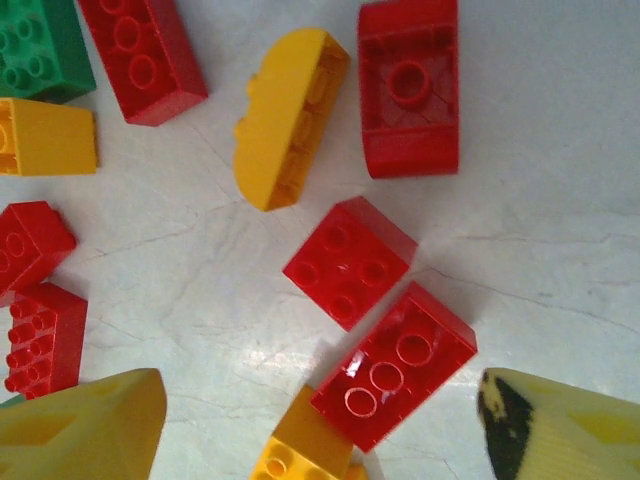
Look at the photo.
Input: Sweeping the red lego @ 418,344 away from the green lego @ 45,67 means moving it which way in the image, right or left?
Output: Right.
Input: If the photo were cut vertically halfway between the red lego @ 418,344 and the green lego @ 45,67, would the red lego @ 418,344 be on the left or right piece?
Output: Right.
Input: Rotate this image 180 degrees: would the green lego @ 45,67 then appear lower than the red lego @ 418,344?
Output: Yes.
